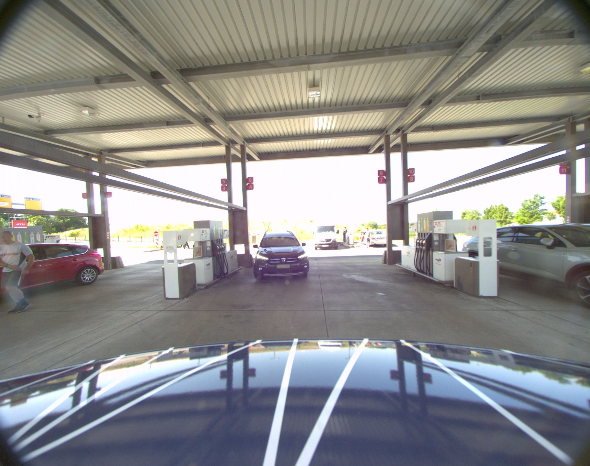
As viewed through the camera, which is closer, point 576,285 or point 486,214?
point 576,285

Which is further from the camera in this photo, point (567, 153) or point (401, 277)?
point (401, 277)

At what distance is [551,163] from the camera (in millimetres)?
2702

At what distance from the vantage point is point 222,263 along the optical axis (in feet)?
23.5

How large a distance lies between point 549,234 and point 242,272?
9.19 m

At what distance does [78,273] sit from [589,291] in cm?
1247

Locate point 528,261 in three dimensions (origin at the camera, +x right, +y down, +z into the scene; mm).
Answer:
(5163, 583, 4607)

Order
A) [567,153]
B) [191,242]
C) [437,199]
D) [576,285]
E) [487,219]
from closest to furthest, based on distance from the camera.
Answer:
1. [567,153]
2. [576,285]
3. [191,242]
4. [437,199]
5. [487,219]

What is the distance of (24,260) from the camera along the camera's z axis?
4463 mm

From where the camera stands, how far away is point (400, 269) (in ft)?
25.9

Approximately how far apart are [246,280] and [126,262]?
38.3 ft

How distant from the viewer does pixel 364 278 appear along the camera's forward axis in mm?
7283

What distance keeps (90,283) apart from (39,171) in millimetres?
6678

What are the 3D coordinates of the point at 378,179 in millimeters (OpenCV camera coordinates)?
(3476, -2361, 8763)

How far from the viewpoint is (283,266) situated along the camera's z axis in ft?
20.5

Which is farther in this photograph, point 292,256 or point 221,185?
point 221,185

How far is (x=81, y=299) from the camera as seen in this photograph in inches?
229

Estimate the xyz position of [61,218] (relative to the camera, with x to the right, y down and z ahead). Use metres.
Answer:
(-9.81, -0.71, 8.66)

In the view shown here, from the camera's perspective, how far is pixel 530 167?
9.69 ft

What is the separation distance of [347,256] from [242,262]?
684cm

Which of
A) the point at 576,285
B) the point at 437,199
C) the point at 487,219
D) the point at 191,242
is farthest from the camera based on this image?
the point at 487,219

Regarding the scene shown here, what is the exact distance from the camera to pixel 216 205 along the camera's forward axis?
6468 mm

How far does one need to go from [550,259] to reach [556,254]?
0.50 ft
